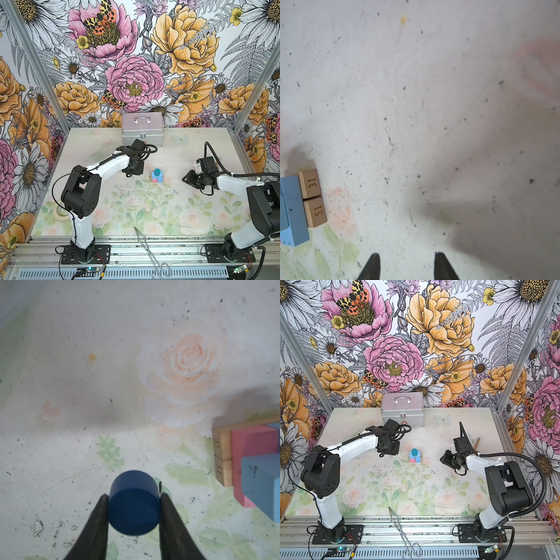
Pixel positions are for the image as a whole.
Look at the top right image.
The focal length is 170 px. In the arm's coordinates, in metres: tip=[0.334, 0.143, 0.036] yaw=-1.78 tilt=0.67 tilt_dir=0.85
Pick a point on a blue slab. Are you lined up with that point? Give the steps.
Blue slab: pixel (292, 211)
Going straight down, the gripper lands at: (426, 240)
Offset right in the image: about -0.122 m
Offset up in the image: about 0.000 m
Image right, in the arm's axes = (cos(yaw), sin(yaw)) = (cos(-1.78), sin(-1.78)) = (-0.208, -0.978)
Image up, in the arm's axes = (-sin(yaw), cos(yaw)) = (0.978, -0.208)
Move = offset right * image right + offset up * image up = -0.122 * (-0.208, -0.978) + 0.000 * (0.978, -0.208) = (0.025, 0.119) m
Goal = tip + move = (0.334, 0.143) + (0.025, 0.119) = (0.359, 0.262) m
Length of the move = sqrt(0.025^2 + 0.119^2) = 0.122 m
Lined up (within 0.02 m)? 0.122 >= 0.02, so no
